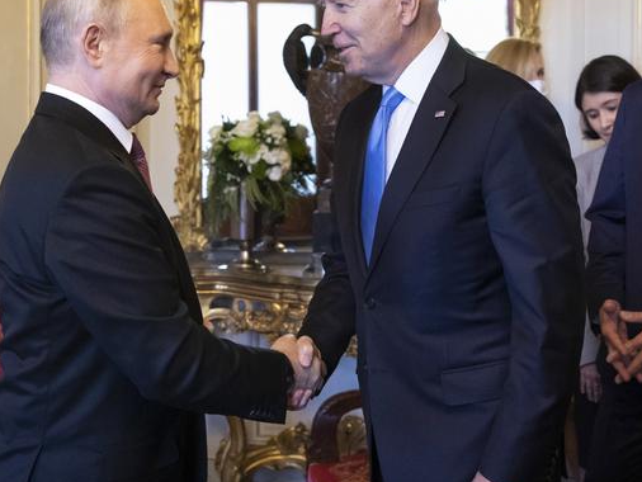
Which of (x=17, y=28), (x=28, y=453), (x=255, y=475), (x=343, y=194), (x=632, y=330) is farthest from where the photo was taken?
(x=255, y=475)

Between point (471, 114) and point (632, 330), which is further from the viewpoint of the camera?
point (632, 330)

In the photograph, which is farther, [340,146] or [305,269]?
[305,269]

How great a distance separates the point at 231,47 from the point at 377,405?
9.39ft

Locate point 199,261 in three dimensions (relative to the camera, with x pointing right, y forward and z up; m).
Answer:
(-0.54, 4.37, -0.09)

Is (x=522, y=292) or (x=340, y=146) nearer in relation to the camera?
(x=522, y=292)

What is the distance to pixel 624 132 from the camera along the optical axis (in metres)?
2.75

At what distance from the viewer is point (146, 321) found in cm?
164

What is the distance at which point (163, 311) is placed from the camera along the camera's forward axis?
5.47ft

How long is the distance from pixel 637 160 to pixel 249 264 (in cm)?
190

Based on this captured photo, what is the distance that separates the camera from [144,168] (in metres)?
1.92

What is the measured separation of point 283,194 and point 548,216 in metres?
2.53

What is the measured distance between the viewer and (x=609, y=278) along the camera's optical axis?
273 cm

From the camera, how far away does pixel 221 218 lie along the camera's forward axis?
4385 mm

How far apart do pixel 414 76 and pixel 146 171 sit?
558mm

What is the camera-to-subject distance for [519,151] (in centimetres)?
173

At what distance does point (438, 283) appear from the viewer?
1.79m

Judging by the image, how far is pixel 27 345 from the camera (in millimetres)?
1702

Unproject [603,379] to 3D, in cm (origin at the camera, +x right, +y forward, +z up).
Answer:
(81, 286, -40)

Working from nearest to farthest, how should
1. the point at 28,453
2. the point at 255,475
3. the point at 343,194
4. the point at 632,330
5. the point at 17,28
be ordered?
1. the point at 28,453
2. the point at 343,194
3. the point at 632,330
4. the point at 17,28
5. the point at 255,475

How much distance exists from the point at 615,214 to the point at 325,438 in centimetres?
116

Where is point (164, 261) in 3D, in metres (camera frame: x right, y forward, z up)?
(-0.27, 1.69, -0.04)

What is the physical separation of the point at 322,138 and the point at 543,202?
2.35 m
